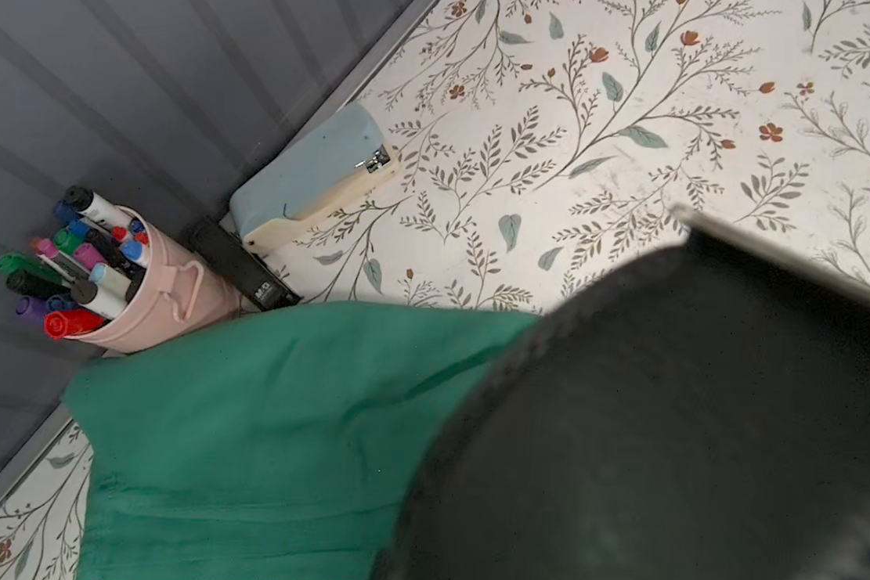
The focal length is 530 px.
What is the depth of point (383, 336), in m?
0.39
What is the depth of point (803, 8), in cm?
43.6
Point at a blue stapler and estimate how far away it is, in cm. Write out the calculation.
Location: (335, 161)
Edge pixels: (237, 229), (382, 133)
Size in pixels = sqrt((382 - 237)^2 + (229 - 133)^2) = 174 px
Actual size ≈ 14.2 cm
Depth = focal length * actual size / size in pixels = 530 * 14.2 / 174 = 43.3 cm
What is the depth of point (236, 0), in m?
0.42
